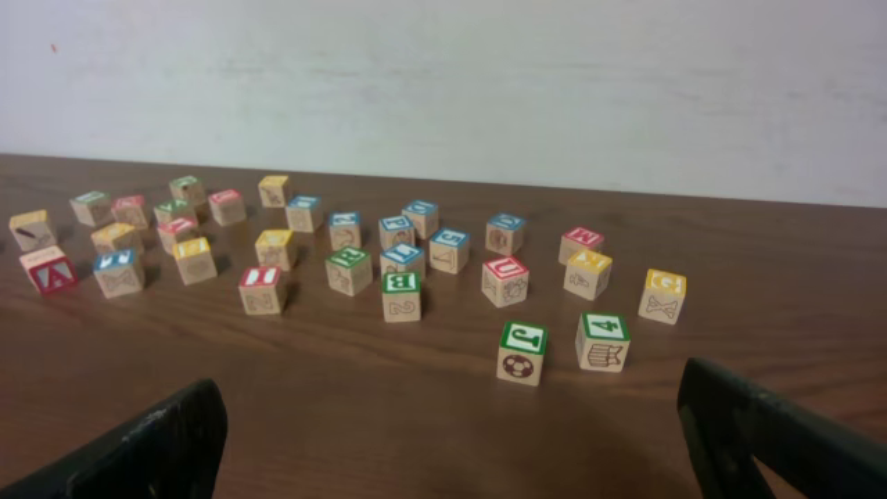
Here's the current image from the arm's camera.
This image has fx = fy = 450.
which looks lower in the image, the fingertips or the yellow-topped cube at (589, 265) In the image, the fingertips appear lower than the yellow-topped cube at (589, 265).
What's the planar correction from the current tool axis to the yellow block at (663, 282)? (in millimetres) Aligning the claw with the yellow block at (663, 282) in the tool frame takes 183 mm right and 108 mm down.
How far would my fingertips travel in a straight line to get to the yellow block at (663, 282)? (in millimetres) It's 330 mm.
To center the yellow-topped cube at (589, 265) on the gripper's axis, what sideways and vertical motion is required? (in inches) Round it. It's 5 in right and 4 in down in the gripper's frame.
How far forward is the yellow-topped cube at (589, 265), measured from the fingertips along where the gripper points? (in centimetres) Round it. Something like 28 cm.
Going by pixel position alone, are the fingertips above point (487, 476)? Yes.
